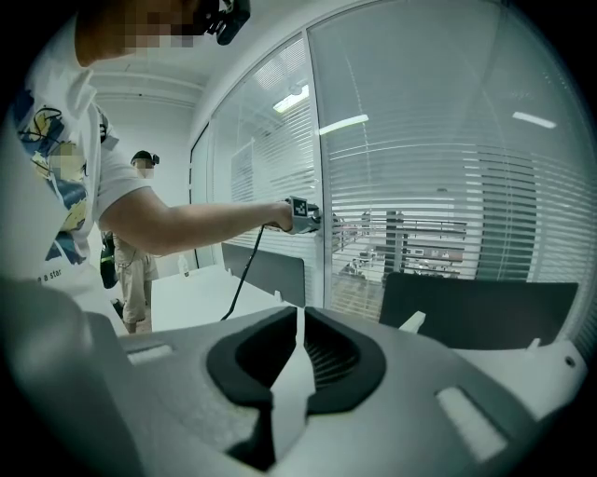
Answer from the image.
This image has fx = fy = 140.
From the camera's viewpoint, the closer of the spot at [218, 259] and the spot at [366, 264] is the spot at [366, 264].
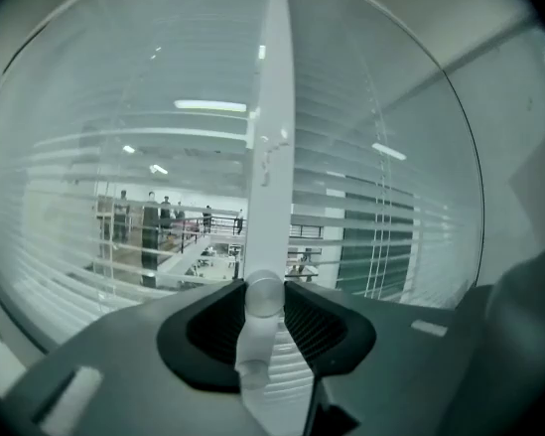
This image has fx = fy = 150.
From the camera's viewpoint, the closer of the spot at [365, 191] and the spot at [270, 155] is the spot at [270, 155].
